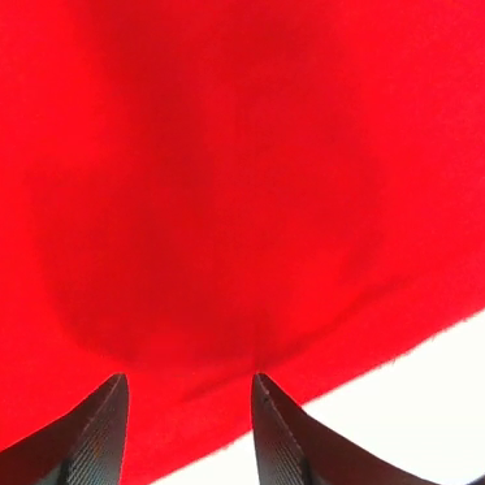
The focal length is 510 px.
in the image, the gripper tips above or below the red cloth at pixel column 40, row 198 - Below
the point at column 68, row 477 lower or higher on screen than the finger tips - Lower
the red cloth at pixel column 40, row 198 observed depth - 12.7 centimeters
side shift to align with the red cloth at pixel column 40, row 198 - Left 3.6 centimeters
